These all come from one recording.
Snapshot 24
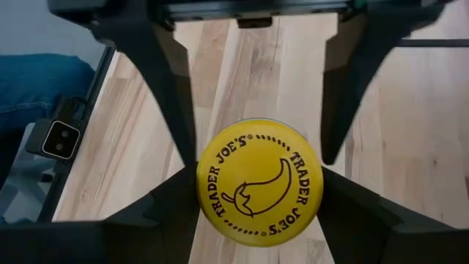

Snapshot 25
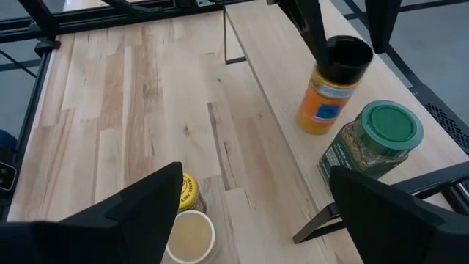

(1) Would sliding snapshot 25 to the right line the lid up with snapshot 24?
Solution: No.
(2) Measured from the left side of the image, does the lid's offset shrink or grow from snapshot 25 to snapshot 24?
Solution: Shrink.
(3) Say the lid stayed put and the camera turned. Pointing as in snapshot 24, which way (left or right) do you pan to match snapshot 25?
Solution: Left.
